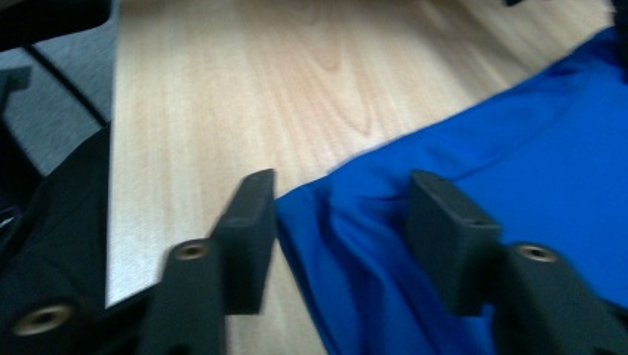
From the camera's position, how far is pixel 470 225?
0.066m

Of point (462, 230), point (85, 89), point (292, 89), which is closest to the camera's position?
point (462, 230)

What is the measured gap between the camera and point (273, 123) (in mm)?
135

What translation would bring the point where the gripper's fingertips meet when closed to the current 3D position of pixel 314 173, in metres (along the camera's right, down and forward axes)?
(-0.008, -0.008, 0.010)

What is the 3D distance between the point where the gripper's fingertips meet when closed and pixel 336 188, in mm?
15

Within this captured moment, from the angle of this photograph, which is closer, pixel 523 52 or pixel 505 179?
pixel 505 179

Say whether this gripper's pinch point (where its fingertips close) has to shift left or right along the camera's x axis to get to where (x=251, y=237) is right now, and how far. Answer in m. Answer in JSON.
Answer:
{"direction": "left", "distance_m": 0.022}

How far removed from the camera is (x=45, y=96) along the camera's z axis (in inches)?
37.58

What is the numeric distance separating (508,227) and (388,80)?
3.24 inches

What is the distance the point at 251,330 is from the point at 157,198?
58 mm

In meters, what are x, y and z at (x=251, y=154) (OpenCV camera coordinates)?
(-0.024, -0.009, 0.127)

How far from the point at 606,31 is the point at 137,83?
219mm

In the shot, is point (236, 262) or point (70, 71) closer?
point (236, 262)

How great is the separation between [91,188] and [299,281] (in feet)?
0.530

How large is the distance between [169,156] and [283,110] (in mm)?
50

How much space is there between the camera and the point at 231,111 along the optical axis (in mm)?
138

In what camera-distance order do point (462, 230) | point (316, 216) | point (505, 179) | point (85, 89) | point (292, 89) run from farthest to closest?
point (85, 89)
point (292, 89)
point (505, 179)
point (316, 216)
point (462, 230)

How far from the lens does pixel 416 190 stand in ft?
0.285

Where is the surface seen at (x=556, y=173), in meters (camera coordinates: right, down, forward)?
(0.091, -0.001, 0.120)

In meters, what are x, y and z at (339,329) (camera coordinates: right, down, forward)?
(0.008, 0.044, 0.093)

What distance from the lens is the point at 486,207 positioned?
98 mm

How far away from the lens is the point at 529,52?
0.518 ft

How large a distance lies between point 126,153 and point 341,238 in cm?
9.1

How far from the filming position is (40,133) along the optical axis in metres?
0.884

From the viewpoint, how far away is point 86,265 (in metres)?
0.177

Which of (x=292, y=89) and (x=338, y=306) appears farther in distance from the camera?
(x=292, y=89)

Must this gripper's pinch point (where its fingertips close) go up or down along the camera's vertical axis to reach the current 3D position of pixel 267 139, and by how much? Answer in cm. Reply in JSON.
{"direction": "up", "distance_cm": 2.2}
